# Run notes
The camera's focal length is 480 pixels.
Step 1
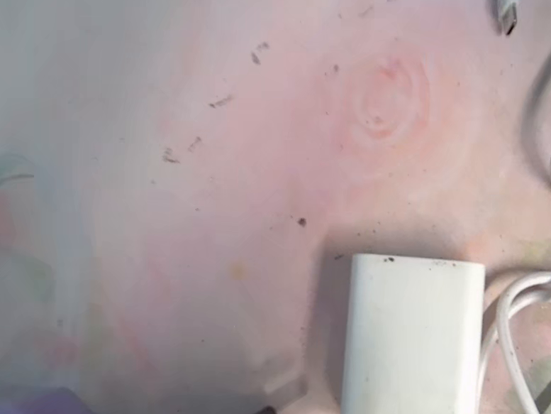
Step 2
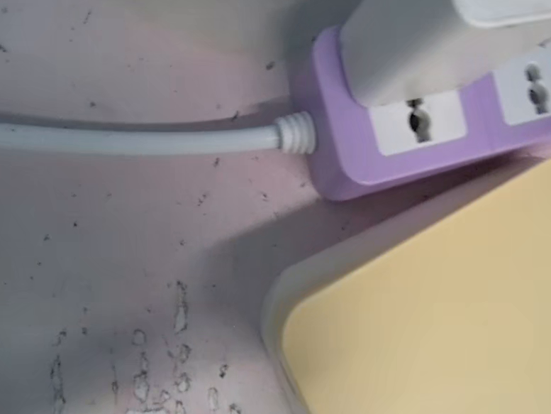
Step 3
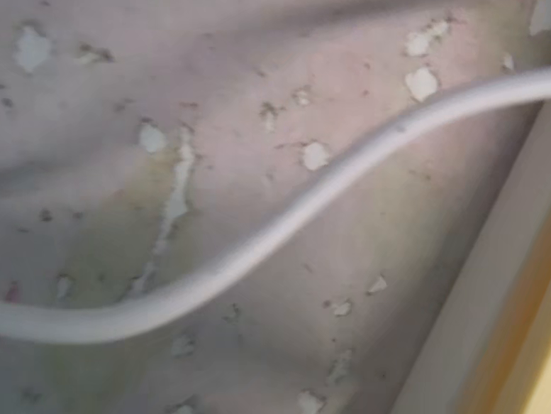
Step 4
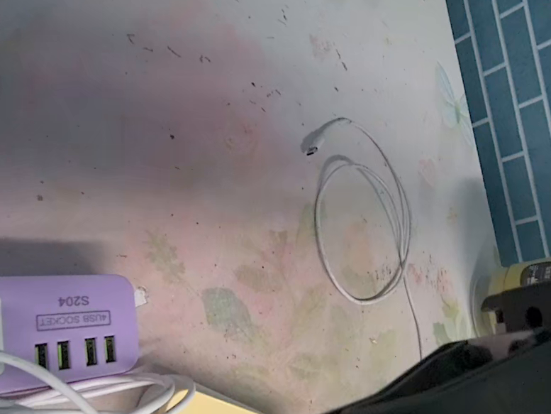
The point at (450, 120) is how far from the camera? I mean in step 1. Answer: That's 18 centimetres.
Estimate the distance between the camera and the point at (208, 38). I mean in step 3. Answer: The depth is 10 centimetres.
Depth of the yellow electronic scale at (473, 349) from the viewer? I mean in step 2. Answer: Looks like 15 centimetres.
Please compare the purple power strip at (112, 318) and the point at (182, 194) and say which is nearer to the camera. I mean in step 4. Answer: That's the purple power strip at (112, 318).
